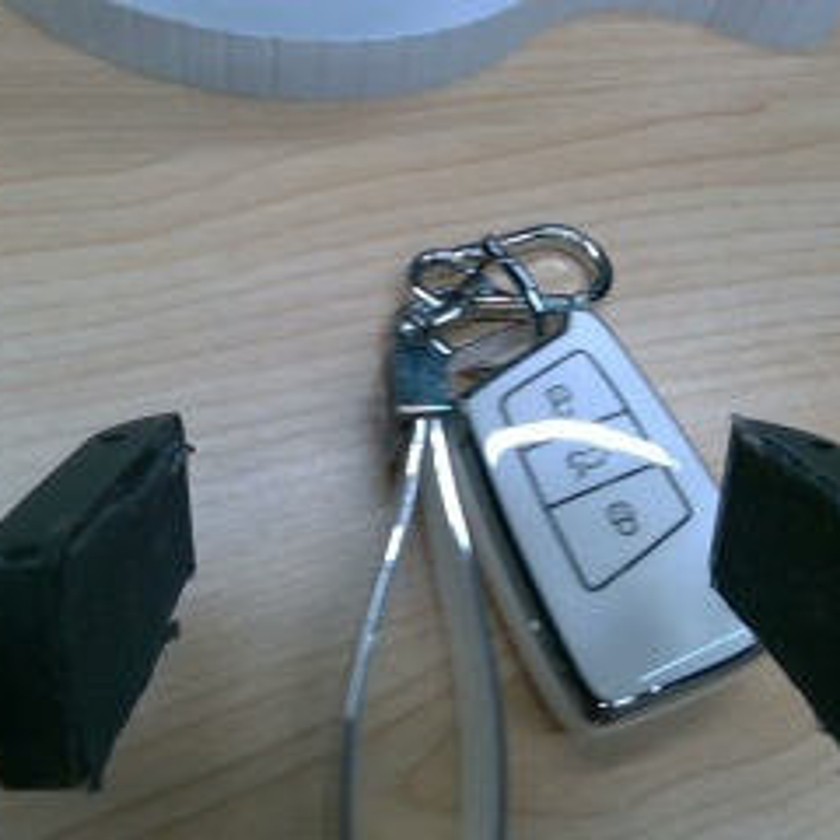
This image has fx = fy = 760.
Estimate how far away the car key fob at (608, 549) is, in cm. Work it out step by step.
True size ≈ 5.9 cm
Edges: (526, 352), (671, 701)
Apparent size = √((671 - 526)² + (701 - 352)²) = 378 px
Depth = focal length · true size / apparent size = 760 · 5.9 / 378 = 11.9 cm
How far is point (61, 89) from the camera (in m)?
0.165
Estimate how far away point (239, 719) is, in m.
0.109
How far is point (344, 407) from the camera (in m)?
0.137
